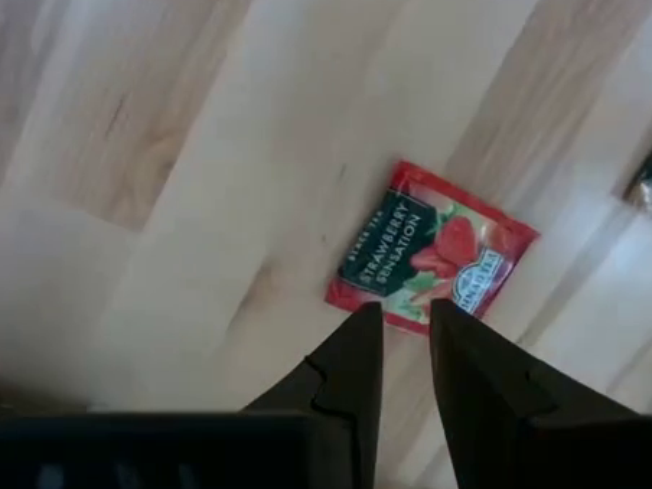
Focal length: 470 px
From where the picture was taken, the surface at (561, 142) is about 18.9 cm away.
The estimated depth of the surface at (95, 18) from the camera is 14.2 cm.
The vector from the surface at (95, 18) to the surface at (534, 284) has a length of 20.4 cm.
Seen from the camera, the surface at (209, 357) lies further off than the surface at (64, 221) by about 3.4 cm.
